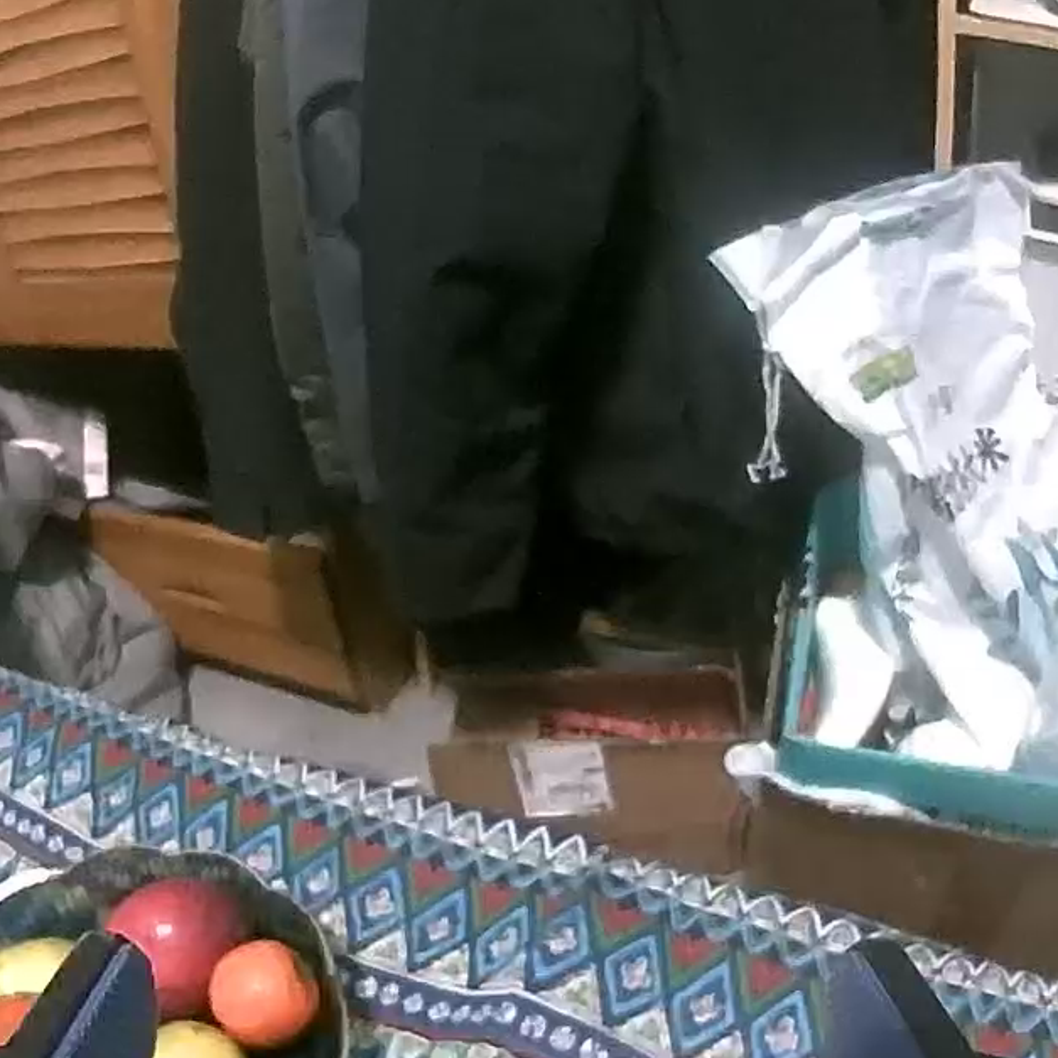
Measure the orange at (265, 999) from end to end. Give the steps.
Real size ≈ 4.6 cm
Edges: (233, 950), (292, 1039)
Apparent size = √((292 − 233)² + (1039 − 950)²) = 107 px
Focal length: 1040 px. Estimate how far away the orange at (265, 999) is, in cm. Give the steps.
Depth = focal length × real size / apparent size = 1040 × 4.6 / 107 = 44.7 cm
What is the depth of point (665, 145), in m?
0.549
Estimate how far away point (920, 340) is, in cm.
55.5
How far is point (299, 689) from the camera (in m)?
1.139
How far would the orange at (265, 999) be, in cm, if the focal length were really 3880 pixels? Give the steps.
Depth = focal length × real size / apparent size = 3880 × 4.6 / 107 = 166.8 cm
